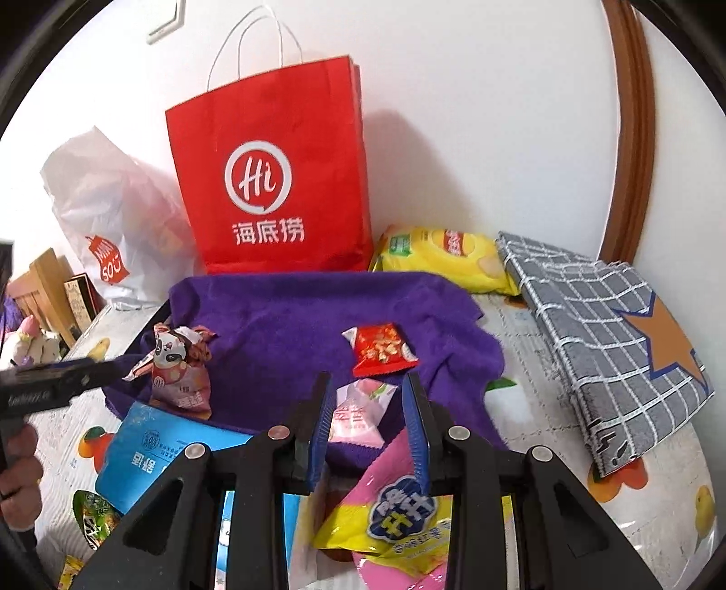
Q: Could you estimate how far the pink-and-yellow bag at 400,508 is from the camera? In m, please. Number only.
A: 0.104
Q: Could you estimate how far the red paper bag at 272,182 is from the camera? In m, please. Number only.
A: 0.260
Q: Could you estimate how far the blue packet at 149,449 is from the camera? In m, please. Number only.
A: 0.117
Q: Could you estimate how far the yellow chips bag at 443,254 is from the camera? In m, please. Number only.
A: 0.331
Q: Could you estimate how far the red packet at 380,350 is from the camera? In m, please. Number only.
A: 0.238
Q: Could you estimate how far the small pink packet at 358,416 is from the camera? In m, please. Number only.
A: 0.171
